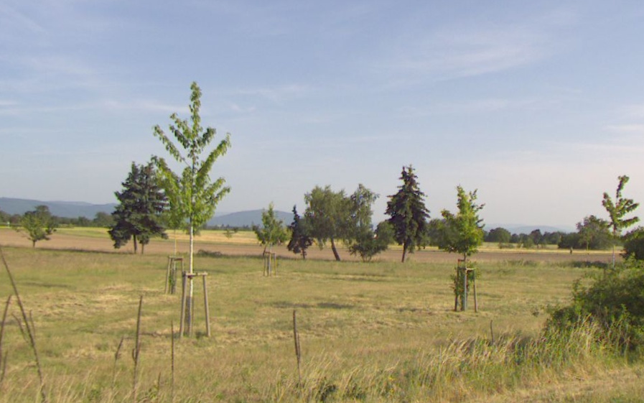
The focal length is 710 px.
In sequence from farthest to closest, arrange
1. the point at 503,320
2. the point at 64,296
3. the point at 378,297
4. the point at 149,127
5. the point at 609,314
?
1. the point at 378,297
2. the point at 64,296
3. the point at 503,320
4. the point at 149,127
5. the point at 609,314

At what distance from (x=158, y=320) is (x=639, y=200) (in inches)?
849

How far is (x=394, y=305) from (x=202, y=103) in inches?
434

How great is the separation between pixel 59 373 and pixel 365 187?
6131cm

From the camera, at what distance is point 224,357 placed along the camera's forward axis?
13.4 m

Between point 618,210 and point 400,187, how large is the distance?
4140cm

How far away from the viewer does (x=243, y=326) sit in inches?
704

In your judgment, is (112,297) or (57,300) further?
(112,297)

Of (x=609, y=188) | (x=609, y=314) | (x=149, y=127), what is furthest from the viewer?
(x=609, y=188)

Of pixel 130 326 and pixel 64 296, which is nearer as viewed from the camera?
pixel 130 326

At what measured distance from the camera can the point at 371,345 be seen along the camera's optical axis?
15.4m

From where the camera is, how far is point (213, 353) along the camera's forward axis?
13.9 meters

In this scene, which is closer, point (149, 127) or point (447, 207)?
point (149, 127)

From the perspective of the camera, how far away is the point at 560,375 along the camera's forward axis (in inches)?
449

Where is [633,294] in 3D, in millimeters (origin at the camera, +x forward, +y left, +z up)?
(15597, -6780, -1950)

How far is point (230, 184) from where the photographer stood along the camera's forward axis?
1738 centimetres

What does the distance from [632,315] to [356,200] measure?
5691 cm

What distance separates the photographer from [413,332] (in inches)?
689

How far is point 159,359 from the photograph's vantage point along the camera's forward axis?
13.2 m

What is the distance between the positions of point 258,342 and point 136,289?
1304 centimetres

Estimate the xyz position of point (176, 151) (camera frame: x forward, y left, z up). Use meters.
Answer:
(16.34, 3.32, 1.10)

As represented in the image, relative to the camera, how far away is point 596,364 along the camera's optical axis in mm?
12335

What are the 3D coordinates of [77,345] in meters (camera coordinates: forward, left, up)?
(14.00, 4.88, -2.77)
